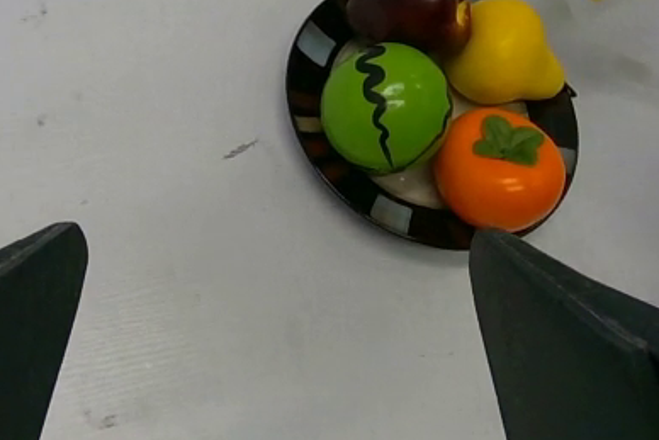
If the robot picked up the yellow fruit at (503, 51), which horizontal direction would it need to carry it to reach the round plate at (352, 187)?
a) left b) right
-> a
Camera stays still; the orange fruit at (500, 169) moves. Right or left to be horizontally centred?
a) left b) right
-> a
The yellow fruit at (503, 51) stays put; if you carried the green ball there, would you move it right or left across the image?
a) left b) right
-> b
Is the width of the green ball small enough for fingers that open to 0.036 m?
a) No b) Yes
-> a
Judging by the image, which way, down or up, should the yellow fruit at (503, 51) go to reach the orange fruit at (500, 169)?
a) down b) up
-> a
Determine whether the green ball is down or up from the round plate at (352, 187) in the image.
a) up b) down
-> a
